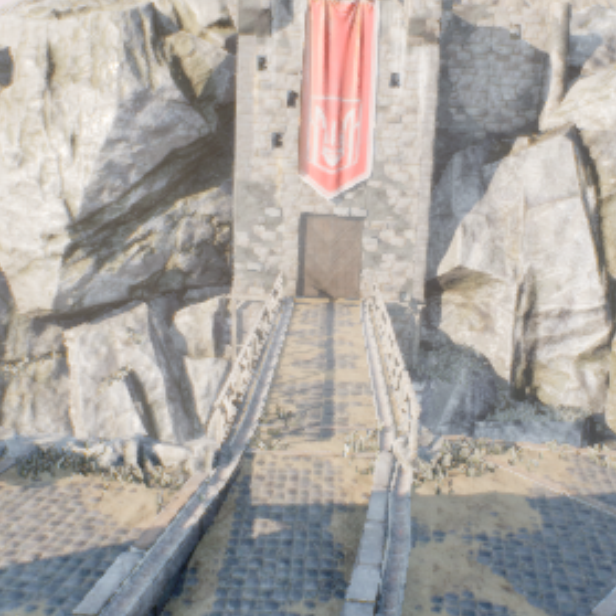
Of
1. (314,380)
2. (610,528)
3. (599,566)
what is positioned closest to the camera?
(599,566)

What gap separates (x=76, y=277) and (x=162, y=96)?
915 centimetres

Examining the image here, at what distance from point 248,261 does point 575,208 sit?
15.2 metres

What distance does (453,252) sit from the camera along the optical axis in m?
33.0

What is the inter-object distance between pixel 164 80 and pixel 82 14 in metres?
7.95

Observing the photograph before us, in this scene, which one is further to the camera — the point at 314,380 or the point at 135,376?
the point at 135,376

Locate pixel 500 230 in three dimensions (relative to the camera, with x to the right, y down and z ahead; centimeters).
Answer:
(918, -371, 3277)

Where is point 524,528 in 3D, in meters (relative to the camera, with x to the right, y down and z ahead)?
(4.04, 4.07, 12.96)

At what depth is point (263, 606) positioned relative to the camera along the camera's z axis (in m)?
11.9

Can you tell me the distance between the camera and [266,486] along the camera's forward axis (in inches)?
585

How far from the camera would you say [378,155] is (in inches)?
1265

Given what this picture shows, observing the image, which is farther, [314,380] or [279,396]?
[314,380]

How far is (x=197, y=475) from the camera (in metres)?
14.5

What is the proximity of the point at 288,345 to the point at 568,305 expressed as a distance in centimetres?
1342

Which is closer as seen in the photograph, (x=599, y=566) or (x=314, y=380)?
(x=599, y=566)

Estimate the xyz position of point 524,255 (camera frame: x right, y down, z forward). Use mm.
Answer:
(10053, -2489, 31834)

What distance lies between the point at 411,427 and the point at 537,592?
532 cm

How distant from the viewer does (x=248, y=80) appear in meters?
31.7

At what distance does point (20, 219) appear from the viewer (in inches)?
1331

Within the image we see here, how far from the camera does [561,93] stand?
33457 mm

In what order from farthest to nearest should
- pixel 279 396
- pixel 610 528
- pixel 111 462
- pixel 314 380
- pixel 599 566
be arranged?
1. pixel 314 380
2. pixel 279 396
3. pixel 111 462
4. pixel 610 528
5. pixel 599 566

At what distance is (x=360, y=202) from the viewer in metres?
32.6

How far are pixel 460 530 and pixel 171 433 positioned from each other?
21.2 metres
